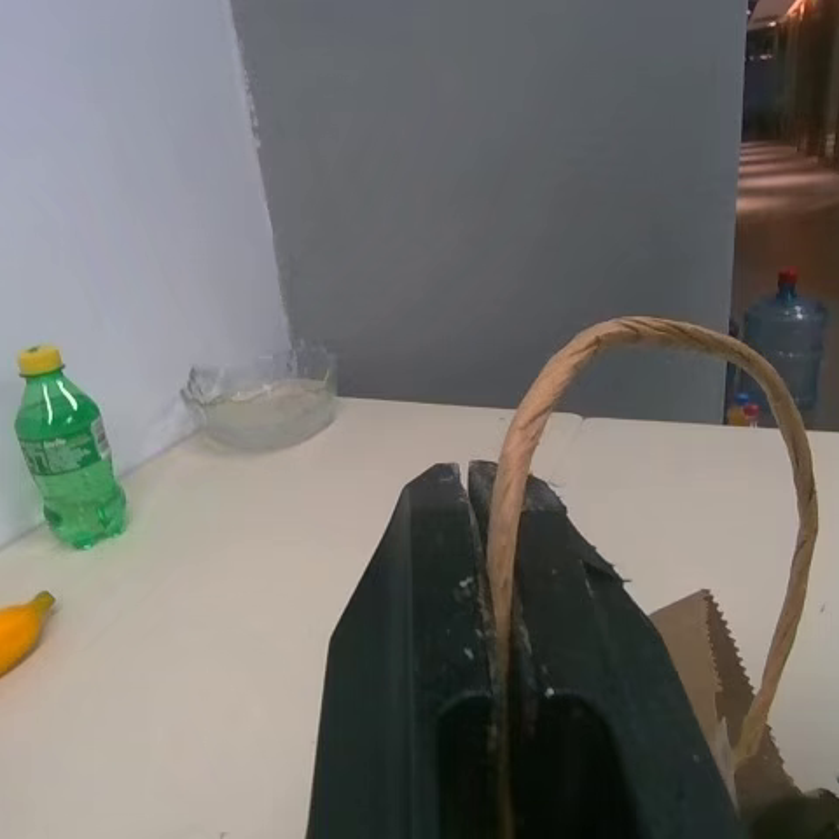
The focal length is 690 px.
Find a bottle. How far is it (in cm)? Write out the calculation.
Position in the image: (60, 432)
Endpoints: (32, 346), (97, 540)
Size in the image = sqrt((97 - 32)**2 + (540 - 346)**2) = 205 px
Physical size ~ 16.2 cm
Distance = focal length * physical size / size in the image = 690 * 16.2 / 205 = 54.5 cm
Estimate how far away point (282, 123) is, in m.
0.80
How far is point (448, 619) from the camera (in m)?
0.06
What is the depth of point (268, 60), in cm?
77.2
